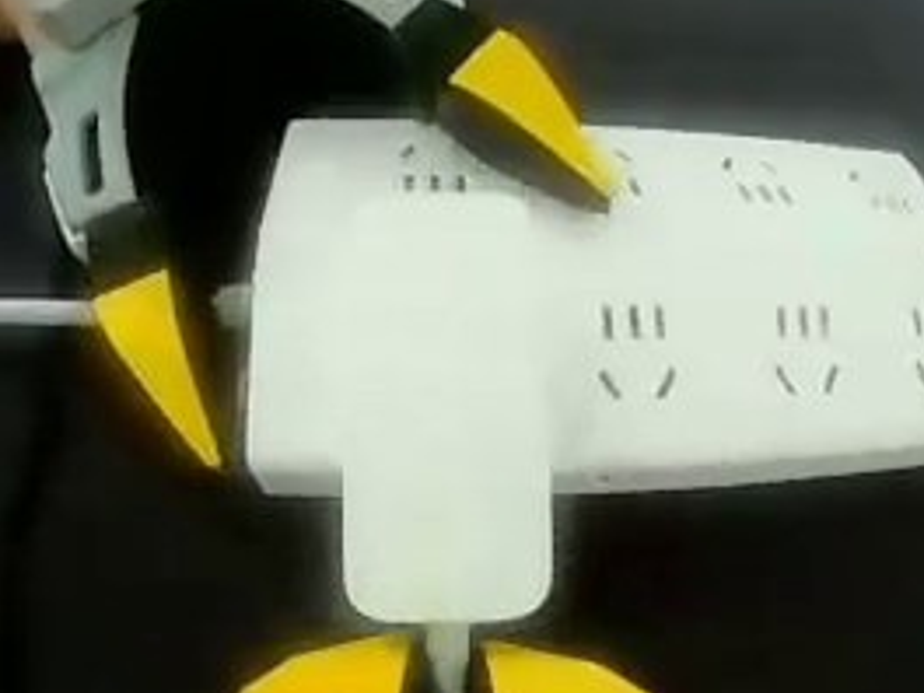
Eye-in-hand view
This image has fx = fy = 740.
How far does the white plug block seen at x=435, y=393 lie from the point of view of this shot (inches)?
4.3 inches, roughly.
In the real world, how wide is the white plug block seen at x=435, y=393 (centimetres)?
Somewhere near 3.1 centimetres.
